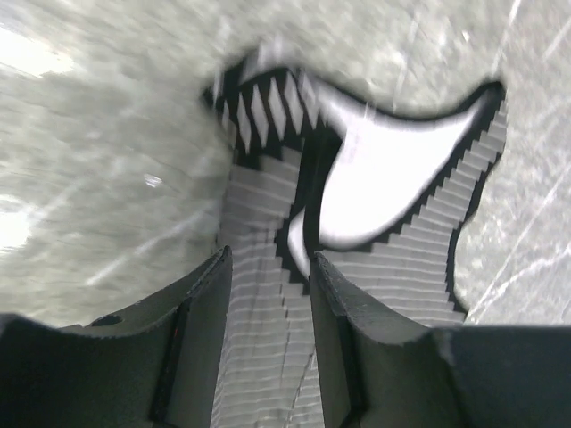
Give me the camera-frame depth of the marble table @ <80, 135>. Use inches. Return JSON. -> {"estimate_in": 6.5}
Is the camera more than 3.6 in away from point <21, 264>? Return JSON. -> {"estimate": true}
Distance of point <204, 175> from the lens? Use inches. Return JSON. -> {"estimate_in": 7.9}
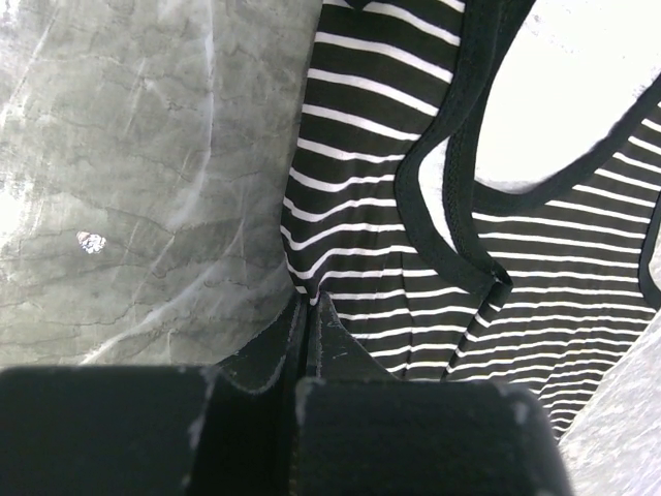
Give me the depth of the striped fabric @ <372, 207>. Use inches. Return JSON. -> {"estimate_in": 5.7}
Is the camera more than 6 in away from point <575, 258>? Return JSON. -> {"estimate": true}
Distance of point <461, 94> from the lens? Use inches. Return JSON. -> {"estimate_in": 5.3}
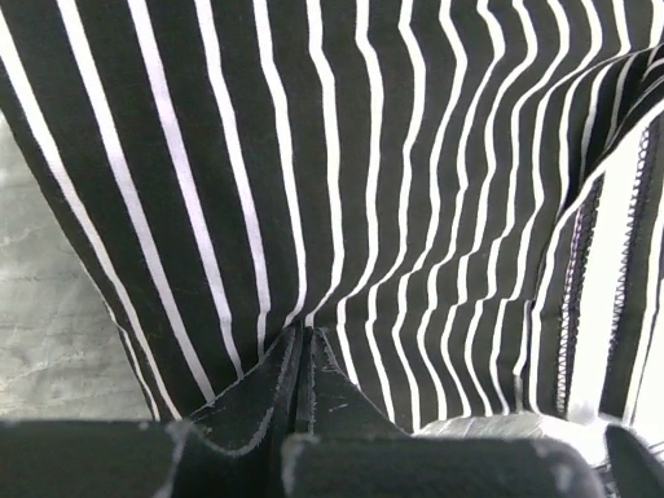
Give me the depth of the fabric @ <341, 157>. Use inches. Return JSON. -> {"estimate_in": 5.0}
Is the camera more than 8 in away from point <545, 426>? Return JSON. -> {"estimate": true}
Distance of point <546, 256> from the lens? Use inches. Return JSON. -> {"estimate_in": 6.9}
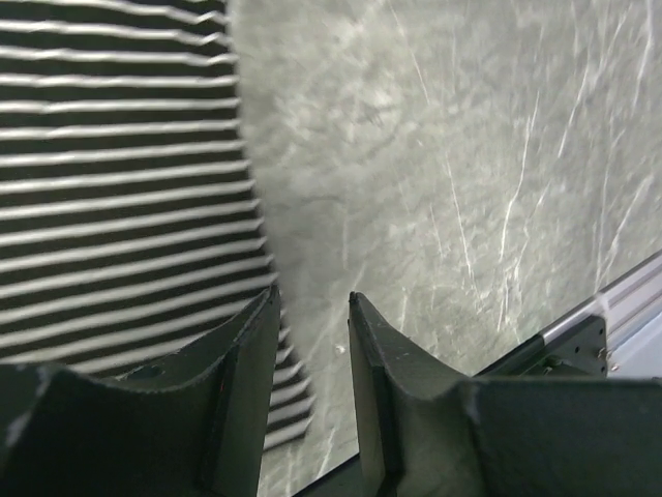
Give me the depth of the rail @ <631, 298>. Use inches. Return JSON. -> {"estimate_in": 16.5}
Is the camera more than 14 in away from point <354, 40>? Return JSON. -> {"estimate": false}
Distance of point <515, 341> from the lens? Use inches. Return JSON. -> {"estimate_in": 12.9}
